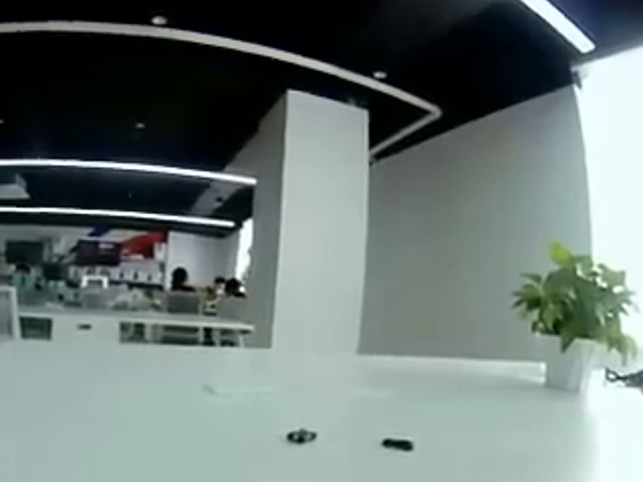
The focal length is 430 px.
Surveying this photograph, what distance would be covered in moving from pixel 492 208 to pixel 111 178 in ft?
13.79

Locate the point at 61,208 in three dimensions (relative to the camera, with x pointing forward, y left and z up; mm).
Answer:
(4598, 3150, 545)

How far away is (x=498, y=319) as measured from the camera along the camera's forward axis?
106.95 inches

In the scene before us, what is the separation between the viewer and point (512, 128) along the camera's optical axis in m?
2.82

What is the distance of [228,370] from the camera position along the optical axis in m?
0.76

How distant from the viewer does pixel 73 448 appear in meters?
0.27

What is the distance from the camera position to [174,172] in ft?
15.65

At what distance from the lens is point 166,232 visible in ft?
16.33

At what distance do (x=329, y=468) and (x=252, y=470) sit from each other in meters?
0.07

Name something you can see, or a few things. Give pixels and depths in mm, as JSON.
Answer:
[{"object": "potted plant", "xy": [579, 307], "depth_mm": 912}]

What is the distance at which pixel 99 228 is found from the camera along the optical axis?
477.7 centimetres

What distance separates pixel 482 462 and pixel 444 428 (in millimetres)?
125

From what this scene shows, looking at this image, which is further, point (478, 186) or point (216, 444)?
point (478, 186)

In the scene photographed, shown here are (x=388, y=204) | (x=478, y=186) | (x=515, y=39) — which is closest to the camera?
(x=515, y=39)

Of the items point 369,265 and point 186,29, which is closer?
point 186,29

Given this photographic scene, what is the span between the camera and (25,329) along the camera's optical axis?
220.8cm

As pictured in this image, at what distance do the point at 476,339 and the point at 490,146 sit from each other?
1412 mm

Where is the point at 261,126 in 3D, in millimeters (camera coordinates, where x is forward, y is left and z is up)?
(3854, 514, 1079)
